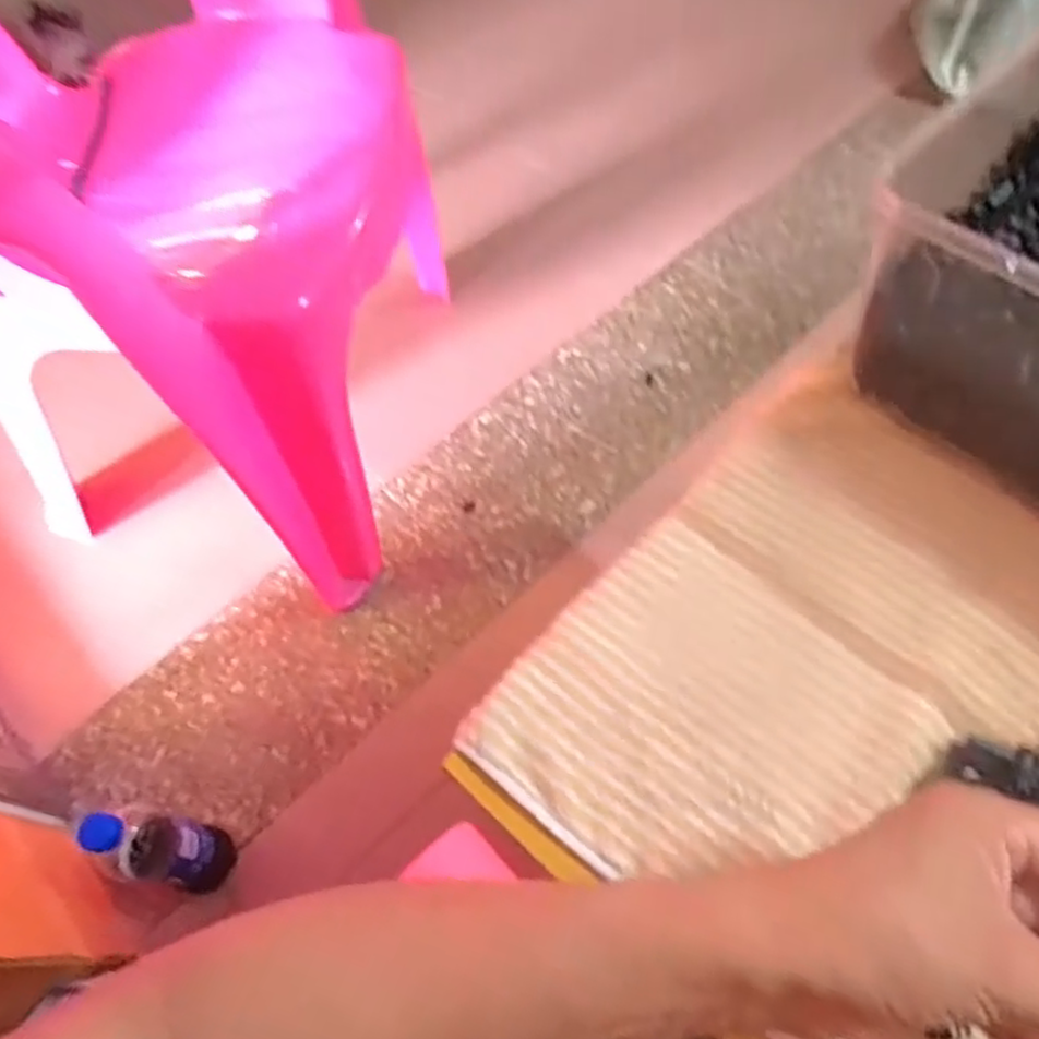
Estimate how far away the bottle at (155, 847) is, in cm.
71.3
